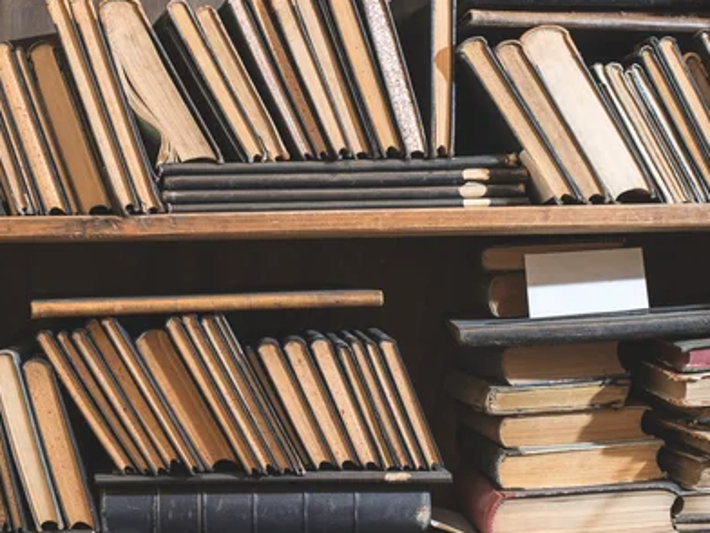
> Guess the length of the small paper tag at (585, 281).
0.14 meters
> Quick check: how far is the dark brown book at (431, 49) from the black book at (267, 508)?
0.57 meters
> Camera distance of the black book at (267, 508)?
1.57 meters
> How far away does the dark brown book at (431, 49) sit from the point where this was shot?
1.54 meters
